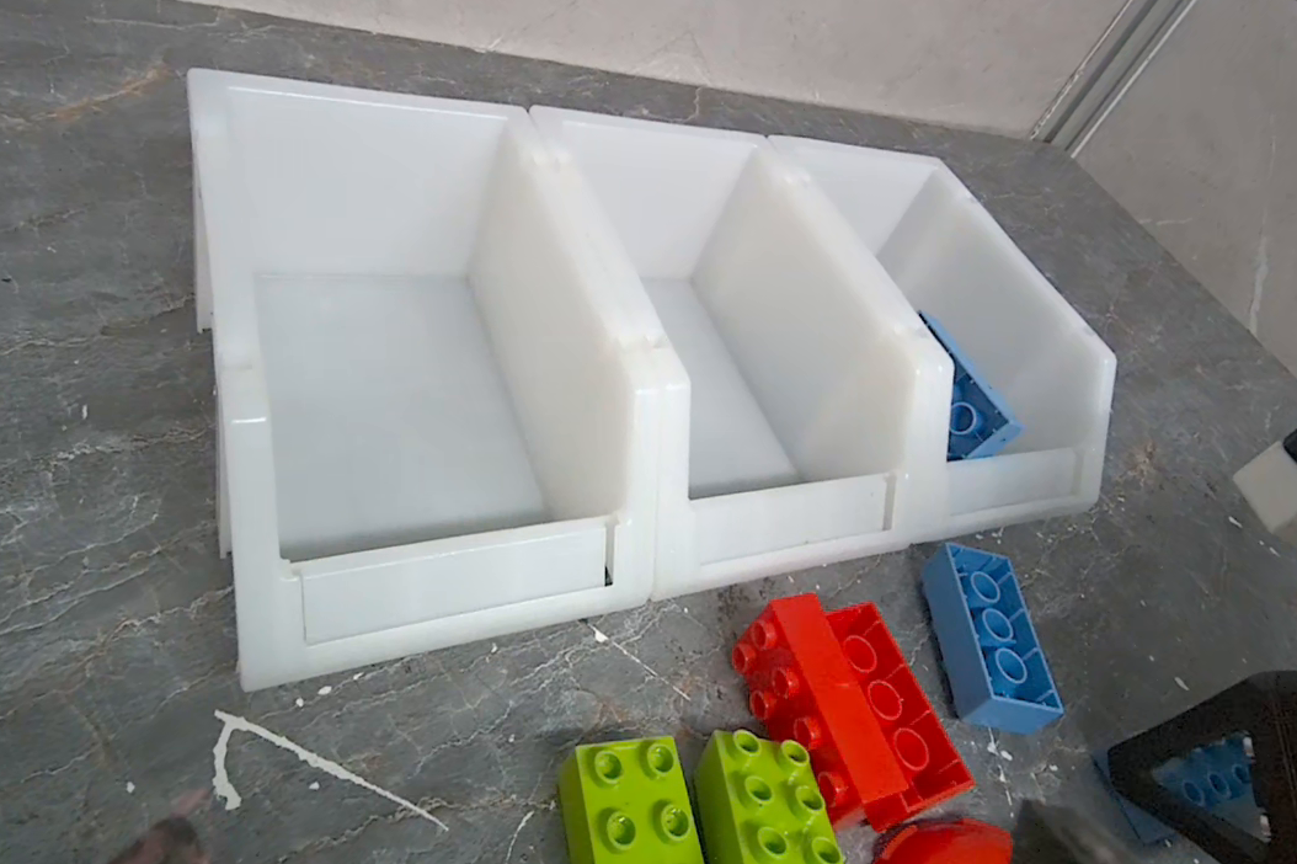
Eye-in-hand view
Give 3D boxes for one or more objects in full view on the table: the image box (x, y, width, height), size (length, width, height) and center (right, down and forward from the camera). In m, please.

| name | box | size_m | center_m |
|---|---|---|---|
| white plastic bin | [188, 70, 496, 617] | [0.175, 0.123, 0.079] | [-0.080, -0.019, 0.271] |

